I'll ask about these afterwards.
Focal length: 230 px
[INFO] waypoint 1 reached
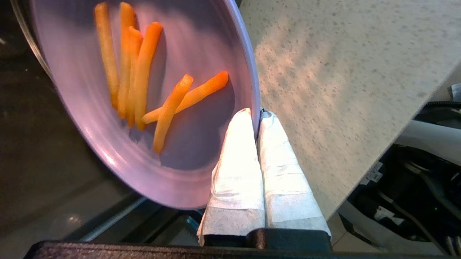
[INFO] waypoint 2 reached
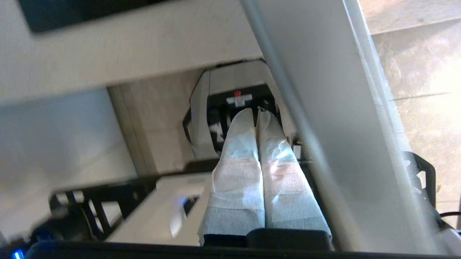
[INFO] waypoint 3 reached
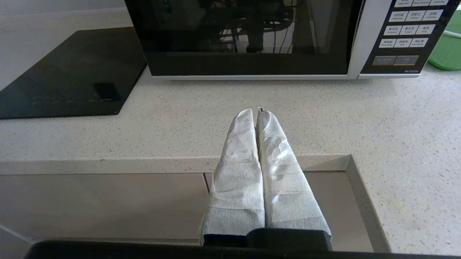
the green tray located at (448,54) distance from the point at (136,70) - 0.677 m
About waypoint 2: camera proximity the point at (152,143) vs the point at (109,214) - The point at (109,214)
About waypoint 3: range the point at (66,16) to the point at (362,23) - 0.966 m
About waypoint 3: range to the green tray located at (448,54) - 0.468 m
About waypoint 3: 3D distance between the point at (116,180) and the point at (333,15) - 0.461 m
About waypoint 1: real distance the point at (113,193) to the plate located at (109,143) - 0.116 m
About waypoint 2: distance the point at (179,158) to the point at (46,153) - 0.666 m
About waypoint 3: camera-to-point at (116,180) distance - 0.411 m
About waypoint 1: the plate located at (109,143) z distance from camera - 0.206 m
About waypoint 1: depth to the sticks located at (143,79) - 0.167 m
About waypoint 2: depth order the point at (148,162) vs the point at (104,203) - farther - The point at (148,162)
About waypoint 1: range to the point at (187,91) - 0.152 m
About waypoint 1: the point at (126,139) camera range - 0.206 m
